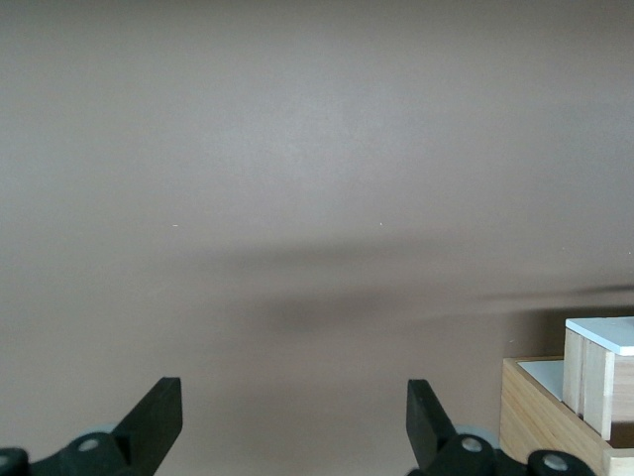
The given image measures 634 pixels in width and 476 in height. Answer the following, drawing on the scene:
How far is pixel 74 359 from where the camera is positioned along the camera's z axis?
0.549 meters

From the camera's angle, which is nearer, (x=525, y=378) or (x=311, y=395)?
(x=525, y=378)

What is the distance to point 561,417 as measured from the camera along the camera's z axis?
42.6 cm

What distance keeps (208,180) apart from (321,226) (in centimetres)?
16.2

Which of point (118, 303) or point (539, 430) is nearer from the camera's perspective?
point (539, 430)

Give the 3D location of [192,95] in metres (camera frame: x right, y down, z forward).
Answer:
(-0.163, -0.187, 0.489)

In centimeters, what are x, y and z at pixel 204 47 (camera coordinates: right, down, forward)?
(-14.5, -24.5, 47.9)

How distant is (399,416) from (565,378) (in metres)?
0.230

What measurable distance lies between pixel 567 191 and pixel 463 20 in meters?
0.264

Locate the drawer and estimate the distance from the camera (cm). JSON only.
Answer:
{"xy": [602, 373], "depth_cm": 38.7}

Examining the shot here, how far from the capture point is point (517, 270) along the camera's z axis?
53.4 centimetres

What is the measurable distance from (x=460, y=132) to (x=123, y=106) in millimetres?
437

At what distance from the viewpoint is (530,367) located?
532 millimetres

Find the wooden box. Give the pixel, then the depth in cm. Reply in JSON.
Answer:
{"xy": [540, 421], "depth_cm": 46.6}

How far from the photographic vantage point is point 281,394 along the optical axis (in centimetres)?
56.1

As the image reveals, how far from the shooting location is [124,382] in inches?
21.94

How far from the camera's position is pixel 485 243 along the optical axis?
52.7 cm

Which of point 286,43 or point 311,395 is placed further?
point 311,395

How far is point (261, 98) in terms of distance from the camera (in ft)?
1.609
